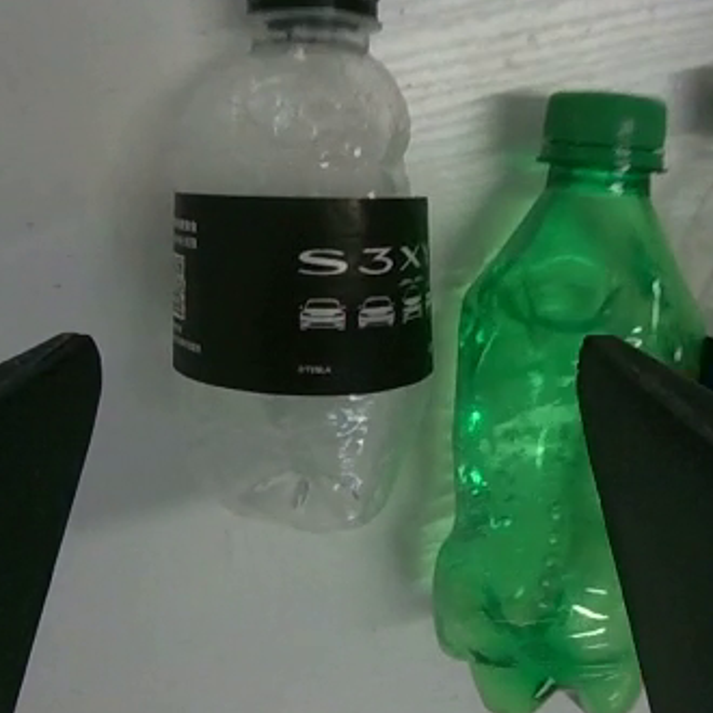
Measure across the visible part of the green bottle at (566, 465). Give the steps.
Actual span ~ 15.4 cm
Edge pixels: (543, 700), (604, 93)
Apparent span = sqrt((604 - 543)**2 + (700 - 93)**2) = 610 px
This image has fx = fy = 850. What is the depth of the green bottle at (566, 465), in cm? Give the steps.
Distance from the camera = focal length * actual span / apparent span = 850 * 15.4 / 610 = 21.5 cm
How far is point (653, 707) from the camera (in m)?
0.112
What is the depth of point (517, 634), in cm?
21.6
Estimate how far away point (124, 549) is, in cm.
24.0
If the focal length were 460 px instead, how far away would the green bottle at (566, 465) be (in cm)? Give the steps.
Distance from the camera = focal length * actual span / apparent span = 460 * 15.4 / 610 = 11.6 cm
